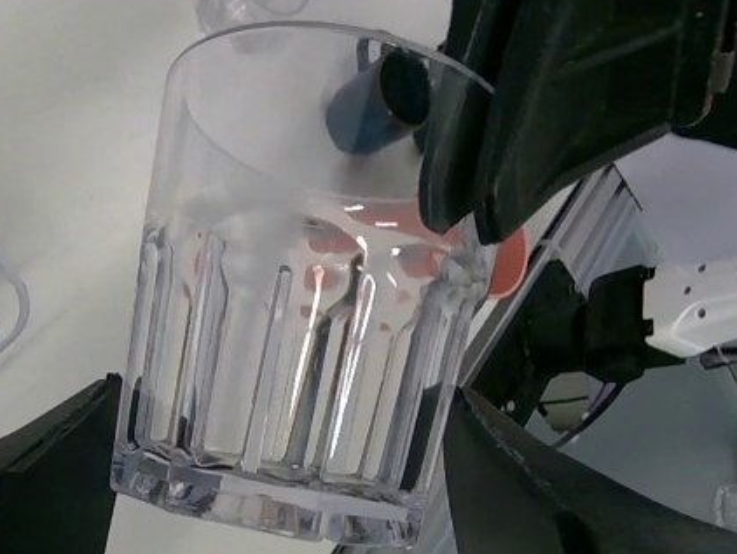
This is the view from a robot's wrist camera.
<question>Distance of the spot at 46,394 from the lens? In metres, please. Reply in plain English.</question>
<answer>0.388 m, roughly.</answer>
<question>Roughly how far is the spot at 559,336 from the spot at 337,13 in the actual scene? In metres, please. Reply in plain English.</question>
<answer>Best guess: 0.345 m.</answer>
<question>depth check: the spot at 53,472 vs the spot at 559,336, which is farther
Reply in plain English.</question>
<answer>Probably the spot at 559,336.</answer>
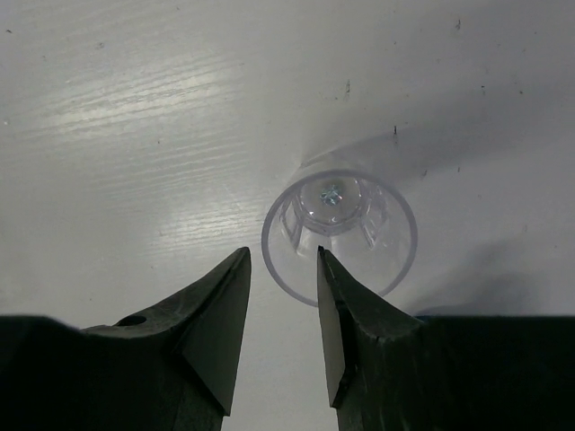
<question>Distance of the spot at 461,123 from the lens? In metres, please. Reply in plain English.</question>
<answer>0.192 m, roughly.</answer>
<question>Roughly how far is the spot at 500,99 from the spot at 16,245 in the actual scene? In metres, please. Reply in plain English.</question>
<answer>Best guess: 0.309 m.</answer>
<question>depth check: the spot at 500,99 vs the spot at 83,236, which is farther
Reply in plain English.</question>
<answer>Probably the spot at 83,236.</answer>
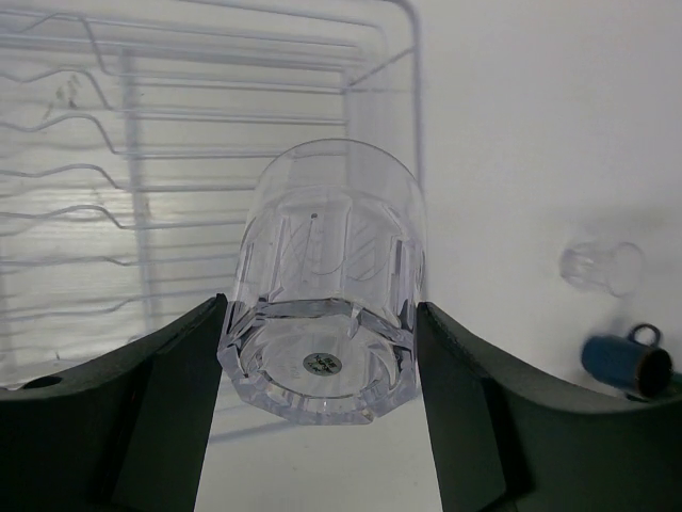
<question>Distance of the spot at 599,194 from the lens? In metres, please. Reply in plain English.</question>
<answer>0.539 m, roughly.</answer>
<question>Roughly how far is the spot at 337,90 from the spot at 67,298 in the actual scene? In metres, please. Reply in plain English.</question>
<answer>Best guess: 0.303 m.</answer>
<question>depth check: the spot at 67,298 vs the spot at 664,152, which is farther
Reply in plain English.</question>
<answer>Probably the spot at 664,152.</answer>
